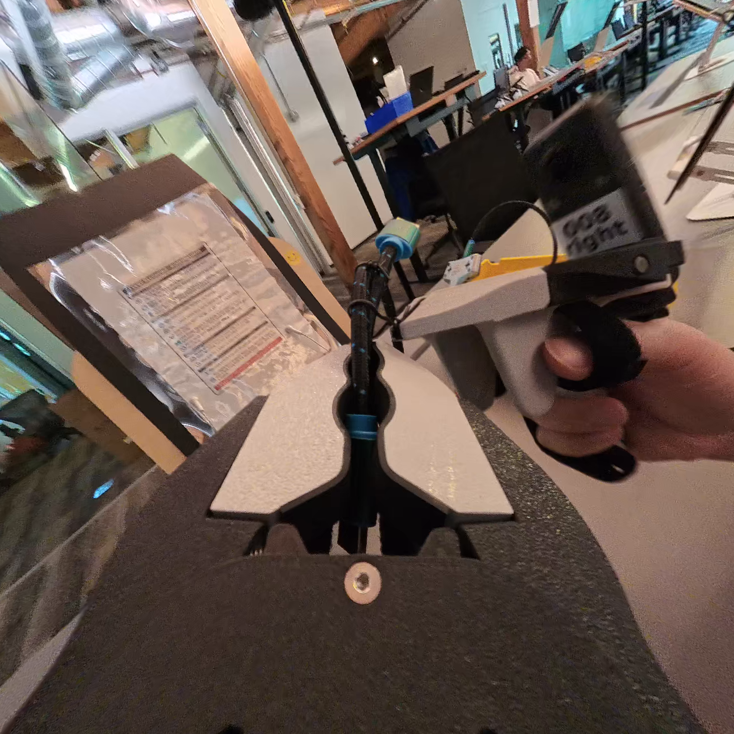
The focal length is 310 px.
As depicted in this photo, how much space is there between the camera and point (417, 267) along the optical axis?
278.1cm

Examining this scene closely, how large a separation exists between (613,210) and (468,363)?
4.65 inches

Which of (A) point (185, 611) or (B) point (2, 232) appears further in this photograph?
(B) point (2, 232)

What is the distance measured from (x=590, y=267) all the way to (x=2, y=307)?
7456mm

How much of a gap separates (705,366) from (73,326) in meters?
0.55

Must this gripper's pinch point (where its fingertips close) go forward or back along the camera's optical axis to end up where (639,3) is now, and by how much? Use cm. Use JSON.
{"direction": "forward", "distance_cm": 388.5}

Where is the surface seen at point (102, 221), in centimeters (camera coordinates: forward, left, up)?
(40.1, 34.5, 19.0)

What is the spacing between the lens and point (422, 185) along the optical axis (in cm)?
271.8

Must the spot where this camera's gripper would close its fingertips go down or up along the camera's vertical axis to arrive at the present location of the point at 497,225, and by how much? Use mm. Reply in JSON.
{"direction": "up", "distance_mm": 632}

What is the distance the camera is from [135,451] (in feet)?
9.15

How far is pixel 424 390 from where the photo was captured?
0.324ft

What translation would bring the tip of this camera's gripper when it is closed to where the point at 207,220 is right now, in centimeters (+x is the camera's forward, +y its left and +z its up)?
(29.3, 22.6, 19.9)

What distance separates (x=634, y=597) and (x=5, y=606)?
328.0 cm

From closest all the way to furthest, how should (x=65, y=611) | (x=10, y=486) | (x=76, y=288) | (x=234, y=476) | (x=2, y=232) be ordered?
(x=234, y=476)
(x=76, y=288)
(x=2, y=232)
(x=65, y=611)
(x=10, y=486)

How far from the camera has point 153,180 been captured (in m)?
0.46

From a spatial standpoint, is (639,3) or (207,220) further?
(639,3)

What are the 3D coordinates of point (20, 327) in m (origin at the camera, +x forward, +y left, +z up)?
(4.937, 5.556, 0.634)

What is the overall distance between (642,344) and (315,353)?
0.41m

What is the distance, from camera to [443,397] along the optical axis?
9.6 cm

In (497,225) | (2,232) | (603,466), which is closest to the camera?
(603,466)

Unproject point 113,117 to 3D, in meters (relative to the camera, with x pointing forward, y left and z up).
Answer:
(2.889, 2.376, 2.343)

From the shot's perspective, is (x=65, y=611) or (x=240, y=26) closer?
(x=65, y=611)

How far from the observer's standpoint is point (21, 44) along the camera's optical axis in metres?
2.04

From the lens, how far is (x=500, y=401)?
0.46 metres

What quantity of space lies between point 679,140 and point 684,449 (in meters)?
1.43

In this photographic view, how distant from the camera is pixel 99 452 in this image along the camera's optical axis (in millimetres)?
3479

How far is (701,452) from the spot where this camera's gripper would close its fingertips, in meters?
0.17
